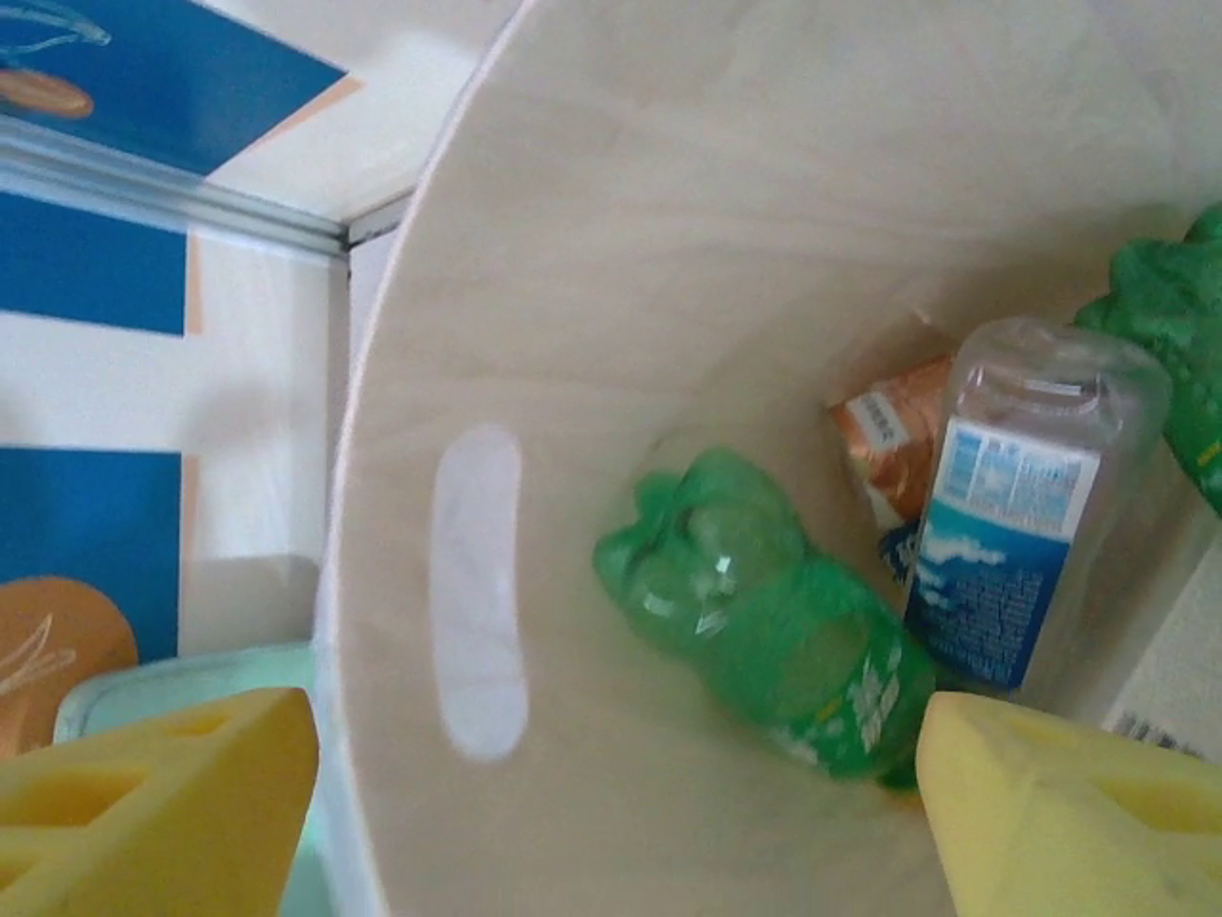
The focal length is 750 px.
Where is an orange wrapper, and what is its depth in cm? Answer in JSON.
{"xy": [888, 430], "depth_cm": 27.9}
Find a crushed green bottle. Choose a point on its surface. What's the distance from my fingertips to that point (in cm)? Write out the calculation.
Where the fingertips would meet: pixel (618, 727), depth ≈ 9.4 cm
Crushed green bottle: pixel (764, 633), depth ≈ 21.6 cm
Forward = object depth - fingertip depth = 21.6 - 9.4 = 12.2 cm
Right of the fingertips ≈ 4.4 cm
Down from the fingertips ≈ 1.7 cm
Distance = √(forward² + right² + down²) = √(12.2² + 4.4² + 1.7²) = 13.1 cm
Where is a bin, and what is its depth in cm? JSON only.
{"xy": [669, 230], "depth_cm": 19.6}
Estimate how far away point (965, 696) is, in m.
0.088
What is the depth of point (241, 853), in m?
0.077
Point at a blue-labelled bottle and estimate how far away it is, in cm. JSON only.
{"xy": [1022, 505], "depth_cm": 21.7}
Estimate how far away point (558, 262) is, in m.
0.186
